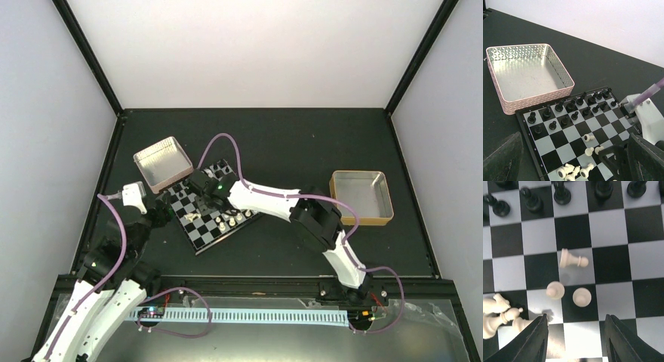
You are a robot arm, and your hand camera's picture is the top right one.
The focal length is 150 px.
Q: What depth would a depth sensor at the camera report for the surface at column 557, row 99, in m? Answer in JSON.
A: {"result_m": 0.37}
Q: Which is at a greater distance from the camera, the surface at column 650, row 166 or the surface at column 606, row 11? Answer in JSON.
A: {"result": "surface at column 606, row 11"}
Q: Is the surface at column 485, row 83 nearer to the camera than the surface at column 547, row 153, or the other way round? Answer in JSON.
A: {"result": "surface at column 547, row 153"}
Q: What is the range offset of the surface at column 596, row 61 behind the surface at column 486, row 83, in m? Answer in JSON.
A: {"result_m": 0.20}
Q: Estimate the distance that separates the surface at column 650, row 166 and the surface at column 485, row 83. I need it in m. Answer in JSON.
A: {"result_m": 0.38}
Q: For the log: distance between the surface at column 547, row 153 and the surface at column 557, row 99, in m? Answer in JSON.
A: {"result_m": 0.14}
